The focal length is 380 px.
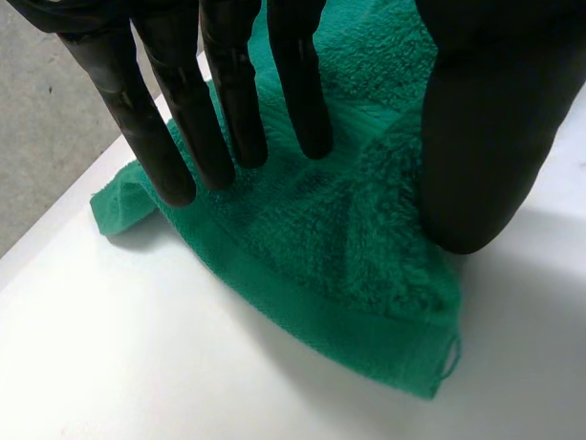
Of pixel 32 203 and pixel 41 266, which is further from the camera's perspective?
pixel 32 203

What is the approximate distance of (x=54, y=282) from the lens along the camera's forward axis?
0.886 ft

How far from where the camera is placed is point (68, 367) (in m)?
0.200

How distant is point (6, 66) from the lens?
1.527 feet

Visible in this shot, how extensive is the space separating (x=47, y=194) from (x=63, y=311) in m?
0.359

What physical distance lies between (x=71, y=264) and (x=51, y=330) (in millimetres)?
56

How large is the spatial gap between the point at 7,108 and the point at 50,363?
414 mm

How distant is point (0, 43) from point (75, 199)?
0.676 feet

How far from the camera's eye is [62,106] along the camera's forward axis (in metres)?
0.508

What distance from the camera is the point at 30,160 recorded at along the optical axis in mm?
503

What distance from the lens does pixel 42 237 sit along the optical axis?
460 millimetres

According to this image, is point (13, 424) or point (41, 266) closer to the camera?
point (13, 424)

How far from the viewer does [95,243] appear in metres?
0.274

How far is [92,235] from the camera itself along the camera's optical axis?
0.931ft

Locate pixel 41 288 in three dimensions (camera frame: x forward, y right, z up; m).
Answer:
(0.276, -0.187, -0.051)

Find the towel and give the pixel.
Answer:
[347,268]

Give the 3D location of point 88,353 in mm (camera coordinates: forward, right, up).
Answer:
(199, -110, -72)

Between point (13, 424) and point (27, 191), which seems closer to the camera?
point (13, 424)
